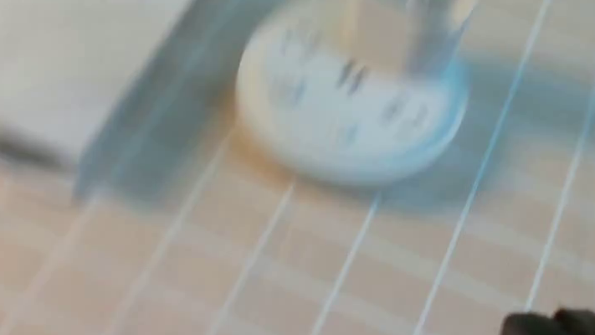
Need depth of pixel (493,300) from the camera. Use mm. 399 mm.
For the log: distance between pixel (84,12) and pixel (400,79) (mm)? 177 mm.
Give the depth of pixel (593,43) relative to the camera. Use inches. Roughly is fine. 19 in.
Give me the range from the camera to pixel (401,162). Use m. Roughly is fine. 0.42 m.
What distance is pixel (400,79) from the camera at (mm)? 417 mm.
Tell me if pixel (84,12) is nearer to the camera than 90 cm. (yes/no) Yes.
